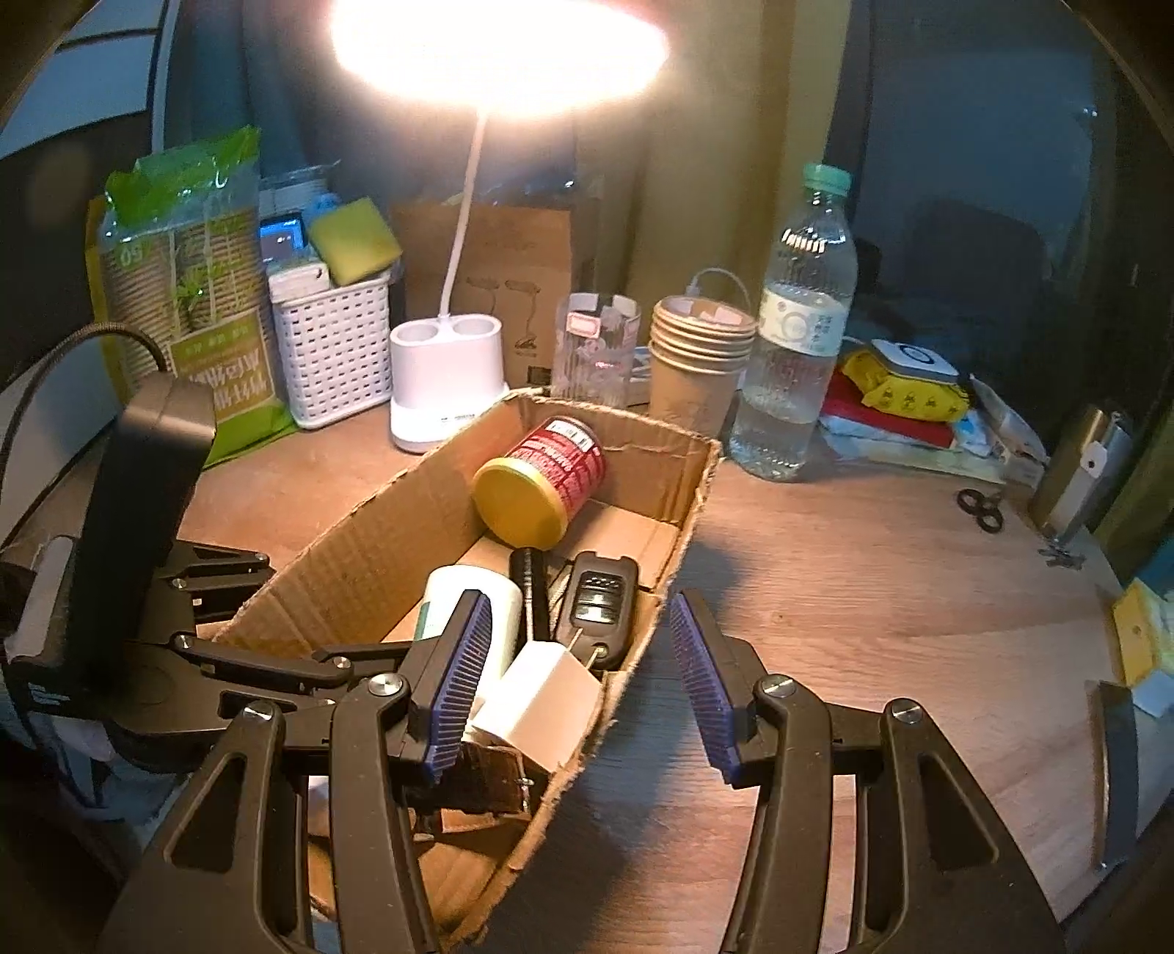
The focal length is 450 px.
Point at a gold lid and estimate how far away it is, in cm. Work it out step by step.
Pixel: (539, 481)
Endpoints: (482, 466), (555, 543)
Span in the image = sqrt((555 - 482)**2 + (543 - 466)**2) = 106 px
Real span ~ 5.5 cm
Distance from the camera = focal length * real span / span in the image = 450 * 5.5 / 106 = 23.3 cm
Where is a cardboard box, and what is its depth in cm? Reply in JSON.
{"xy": [352, 579], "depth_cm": 18.2}
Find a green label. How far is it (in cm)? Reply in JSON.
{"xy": [423, 620], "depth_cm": 16.5}
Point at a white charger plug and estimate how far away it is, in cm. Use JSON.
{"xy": [535, 696], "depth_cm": 14.4}
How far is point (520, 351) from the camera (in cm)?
38.6
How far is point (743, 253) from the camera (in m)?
0.393
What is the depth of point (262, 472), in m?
0.291
